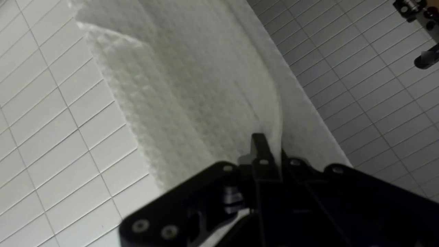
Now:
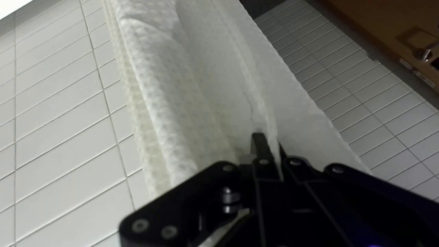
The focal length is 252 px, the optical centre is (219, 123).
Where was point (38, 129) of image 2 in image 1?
[80, 97]
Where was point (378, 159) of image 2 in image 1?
[353, 67]
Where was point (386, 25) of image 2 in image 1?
out of view
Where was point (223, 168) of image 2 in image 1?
on the gripper
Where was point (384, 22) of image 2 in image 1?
out of view
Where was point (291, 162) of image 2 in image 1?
on the gripper
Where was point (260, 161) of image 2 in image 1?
on the gripper
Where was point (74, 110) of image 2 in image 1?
[104, 81]
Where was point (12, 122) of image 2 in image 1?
[55, 93]
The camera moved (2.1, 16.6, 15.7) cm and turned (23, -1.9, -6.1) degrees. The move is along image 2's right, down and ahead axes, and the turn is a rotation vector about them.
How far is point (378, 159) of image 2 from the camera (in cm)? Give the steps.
Same point in image 1: (353, 67)
Lens distortion: small
Without the rotation = (353, 67) rotated by (-23, 1.9, 6.1) degrees = (364, 185)
Disparity in y = 185 − 159 = 26 px
Pixels from centre = 185 − 123 = 62 px
Depth = (focal length × move down − pixels from centre × move ahead) ÷ disparity = (252 × 16.6 − 62 × 15.7) ÷ 26 = (4183.2 − 973.4) ÷ 26 = 3209.8 ÷ 26 = 123.5 cm
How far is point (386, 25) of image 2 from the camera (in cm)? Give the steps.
Same point in image 1: out of view, so can't triangulate
Estimated depth ≈ 143.4 cm
